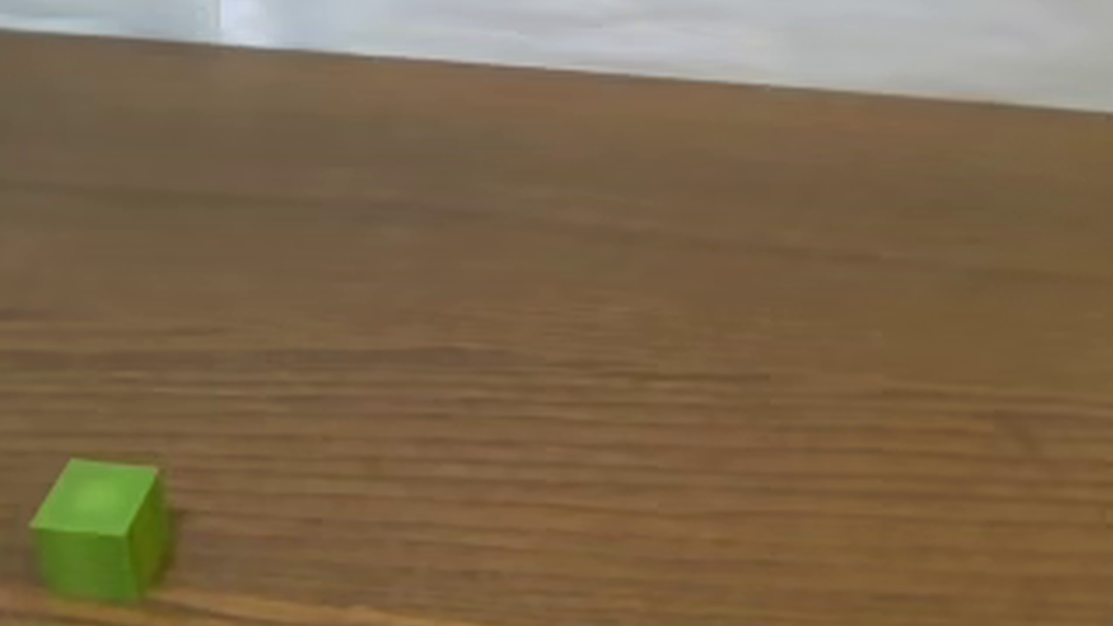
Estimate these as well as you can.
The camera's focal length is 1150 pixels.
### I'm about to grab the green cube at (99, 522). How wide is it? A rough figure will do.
3 cm

